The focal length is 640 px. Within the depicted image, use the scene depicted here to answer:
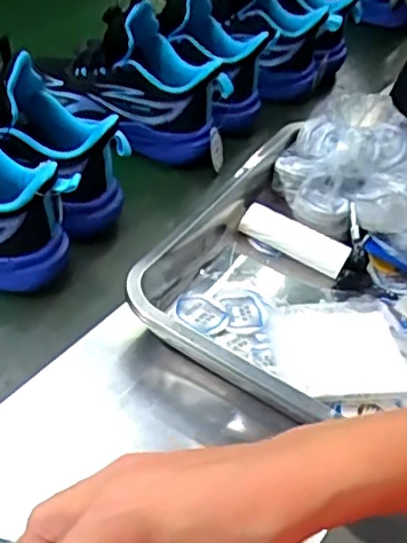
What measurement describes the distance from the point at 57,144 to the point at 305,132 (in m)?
0.262

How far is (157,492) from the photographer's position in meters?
0.237

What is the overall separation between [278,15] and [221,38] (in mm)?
122

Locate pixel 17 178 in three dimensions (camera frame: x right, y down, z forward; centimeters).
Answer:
(-16.2, -8.1, 55.8)

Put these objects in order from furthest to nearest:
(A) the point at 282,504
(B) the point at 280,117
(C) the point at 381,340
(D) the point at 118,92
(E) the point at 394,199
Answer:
(B) the point at 280,117 → (D) the point at 118,92 → (E) the point at 394,199 → (C) the point at 381,340 → (A) the point at 282,504

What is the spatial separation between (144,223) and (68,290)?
0.406 feet

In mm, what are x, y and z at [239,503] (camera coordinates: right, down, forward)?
(14, 88, 237)

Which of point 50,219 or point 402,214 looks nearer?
point 50,219

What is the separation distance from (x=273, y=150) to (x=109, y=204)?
7.81 inches

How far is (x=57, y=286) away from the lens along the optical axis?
0.598m

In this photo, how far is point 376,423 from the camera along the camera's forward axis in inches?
10.71

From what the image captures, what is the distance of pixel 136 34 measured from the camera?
0.742 meters

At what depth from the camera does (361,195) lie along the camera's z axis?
0.632 meters

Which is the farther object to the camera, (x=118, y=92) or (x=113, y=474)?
(x=118, y=92)

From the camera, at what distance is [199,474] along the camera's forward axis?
24.6 cm

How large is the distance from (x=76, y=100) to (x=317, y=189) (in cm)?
30.0

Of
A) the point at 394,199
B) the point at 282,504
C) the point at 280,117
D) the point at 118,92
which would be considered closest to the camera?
the point at 282,504

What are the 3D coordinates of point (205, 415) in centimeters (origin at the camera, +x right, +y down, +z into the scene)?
(0.1, 11.4, 50.2)

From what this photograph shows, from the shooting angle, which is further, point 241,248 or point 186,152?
point 186,152

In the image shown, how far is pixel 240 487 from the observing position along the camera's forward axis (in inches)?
9.56

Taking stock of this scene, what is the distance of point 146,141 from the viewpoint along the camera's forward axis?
75.2 centimetres

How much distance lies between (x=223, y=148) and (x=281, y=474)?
0.599m

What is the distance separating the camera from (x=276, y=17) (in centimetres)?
92.6
